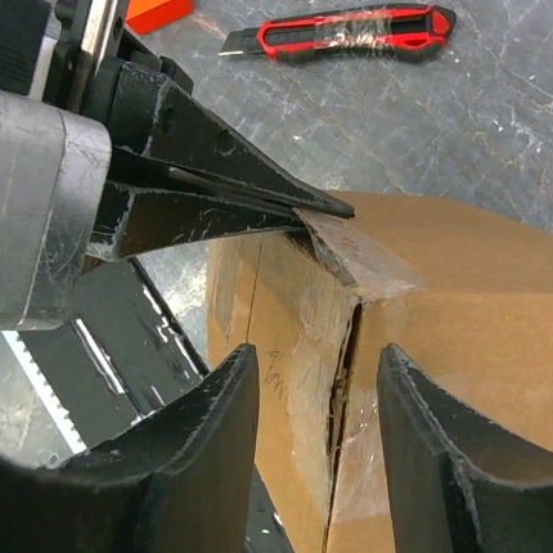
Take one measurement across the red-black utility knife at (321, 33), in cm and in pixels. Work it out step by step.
Physical size ≈ 16.6 cm
Endpoints: (233, 33), (452, 33)
Apparent size = 452 - 233 = 219 px
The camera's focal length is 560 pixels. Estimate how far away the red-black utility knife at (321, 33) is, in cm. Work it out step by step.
Distance from the camera = focal length * physical size / apparent size = 560 * 16.6 / 219 = 42.4 cm
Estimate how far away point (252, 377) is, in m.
0.128
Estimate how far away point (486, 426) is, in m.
0.090
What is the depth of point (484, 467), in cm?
7.0
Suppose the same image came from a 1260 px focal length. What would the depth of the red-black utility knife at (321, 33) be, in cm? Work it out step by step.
Distance from the camera = focal length * physical size / apparent size = 1260 * 16.6 / 219 = 95.5 cm
